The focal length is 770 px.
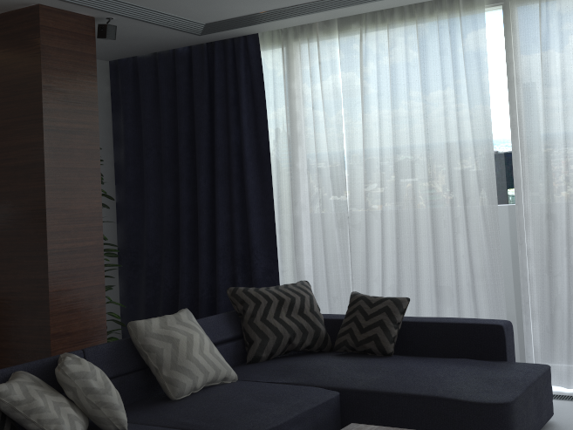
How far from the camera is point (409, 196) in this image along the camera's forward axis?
533 centimetres

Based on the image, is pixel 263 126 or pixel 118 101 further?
pixel 118 101

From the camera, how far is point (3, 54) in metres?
4.93

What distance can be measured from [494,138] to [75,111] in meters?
2.75

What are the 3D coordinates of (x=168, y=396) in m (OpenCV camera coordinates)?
(-0.56, 0.87, 3.82)

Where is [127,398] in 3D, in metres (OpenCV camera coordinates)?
(-0.78, 0.89, 3.90)

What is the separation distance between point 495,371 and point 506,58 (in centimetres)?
210

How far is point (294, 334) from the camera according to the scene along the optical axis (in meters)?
4.71

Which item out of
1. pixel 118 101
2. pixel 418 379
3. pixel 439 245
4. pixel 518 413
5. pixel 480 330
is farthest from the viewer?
pixel 118 101

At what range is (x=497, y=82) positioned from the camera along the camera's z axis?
5.04m

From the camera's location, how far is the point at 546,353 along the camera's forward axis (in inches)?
189

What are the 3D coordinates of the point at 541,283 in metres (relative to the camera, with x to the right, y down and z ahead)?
(1.60, 0.43, 4.82)

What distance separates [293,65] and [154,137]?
141 cm

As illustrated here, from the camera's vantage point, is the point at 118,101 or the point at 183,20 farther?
the point at 118,101

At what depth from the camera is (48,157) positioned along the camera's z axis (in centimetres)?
478

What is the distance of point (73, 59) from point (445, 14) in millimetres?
2476

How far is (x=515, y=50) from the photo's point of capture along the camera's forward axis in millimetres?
4812

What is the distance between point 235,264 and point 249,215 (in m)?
0.42

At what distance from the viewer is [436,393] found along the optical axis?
370 centimetres

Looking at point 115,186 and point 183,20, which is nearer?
point 183,20

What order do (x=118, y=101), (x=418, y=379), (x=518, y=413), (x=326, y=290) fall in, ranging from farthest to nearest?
(x=118, y=101), (x=326, y=290), (x=418, y=379), (x=518, y=413)

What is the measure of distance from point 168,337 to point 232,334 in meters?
0.76

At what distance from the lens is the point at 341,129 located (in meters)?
5.56
